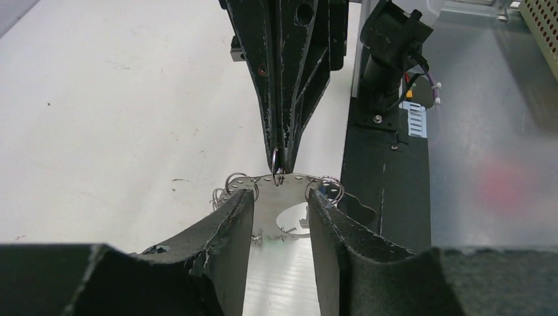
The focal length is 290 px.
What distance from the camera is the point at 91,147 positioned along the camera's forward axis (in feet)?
1.44

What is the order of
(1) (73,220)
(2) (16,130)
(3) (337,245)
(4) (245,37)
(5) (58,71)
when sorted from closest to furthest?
1. (3) (337,245)
2. (4) (245,37)
3. (1) (73,220)
4. (2) (16,130)
5. (5) (58,71)

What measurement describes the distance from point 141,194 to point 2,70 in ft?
1.28

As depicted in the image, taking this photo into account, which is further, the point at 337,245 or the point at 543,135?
the point at 543,135

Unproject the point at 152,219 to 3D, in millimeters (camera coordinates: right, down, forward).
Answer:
(-177, 80, 385)

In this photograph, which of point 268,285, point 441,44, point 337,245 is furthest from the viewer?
point 441,44

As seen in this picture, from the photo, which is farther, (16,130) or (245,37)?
(16,130)

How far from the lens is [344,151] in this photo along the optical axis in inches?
17.59

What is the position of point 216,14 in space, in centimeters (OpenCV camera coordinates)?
(-14.1, -30.8, 60.0)

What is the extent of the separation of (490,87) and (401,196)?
0.988 feet

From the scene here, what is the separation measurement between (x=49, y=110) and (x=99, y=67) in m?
0.11

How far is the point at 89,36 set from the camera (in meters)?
0.56

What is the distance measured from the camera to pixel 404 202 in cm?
40.6

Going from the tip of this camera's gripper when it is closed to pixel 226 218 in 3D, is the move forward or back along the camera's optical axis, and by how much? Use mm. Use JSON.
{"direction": "back", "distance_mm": 50}

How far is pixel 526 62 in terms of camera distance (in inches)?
21.68

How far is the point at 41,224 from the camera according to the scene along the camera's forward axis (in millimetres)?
380

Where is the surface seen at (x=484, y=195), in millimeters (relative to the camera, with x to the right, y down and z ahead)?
(294, 51, 413)

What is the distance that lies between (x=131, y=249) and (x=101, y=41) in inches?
16.89

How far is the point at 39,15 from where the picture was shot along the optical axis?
59.0 cm

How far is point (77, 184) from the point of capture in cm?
40.8

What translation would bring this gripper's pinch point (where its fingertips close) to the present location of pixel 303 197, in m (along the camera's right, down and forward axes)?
(0.014, 0.005, 0.030)

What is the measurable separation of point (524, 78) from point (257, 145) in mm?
519

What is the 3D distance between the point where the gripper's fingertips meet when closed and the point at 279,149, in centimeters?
2.6

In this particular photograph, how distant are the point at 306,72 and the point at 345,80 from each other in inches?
15.13

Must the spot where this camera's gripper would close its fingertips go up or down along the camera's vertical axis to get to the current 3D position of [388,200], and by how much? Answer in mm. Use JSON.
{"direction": "down", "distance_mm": 38}

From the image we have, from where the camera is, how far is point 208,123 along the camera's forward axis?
0.46 meters
